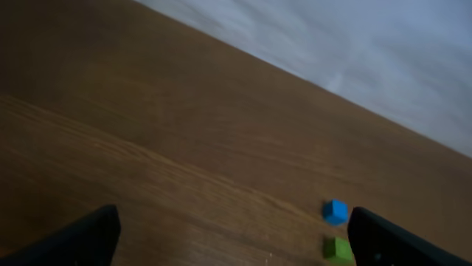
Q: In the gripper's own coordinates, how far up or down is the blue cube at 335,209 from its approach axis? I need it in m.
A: down by 0.198 m
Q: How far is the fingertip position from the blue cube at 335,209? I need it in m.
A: ~0.331 m
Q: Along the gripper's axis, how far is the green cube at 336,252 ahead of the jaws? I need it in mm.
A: ~159 mm
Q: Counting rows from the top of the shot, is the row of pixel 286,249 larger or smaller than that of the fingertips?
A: larger
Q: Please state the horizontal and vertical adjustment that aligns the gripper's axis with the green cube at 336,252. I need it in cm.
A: right by 13.7 cm; down by 22.0 cm
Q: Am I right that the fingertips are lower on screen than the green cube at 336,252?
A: no
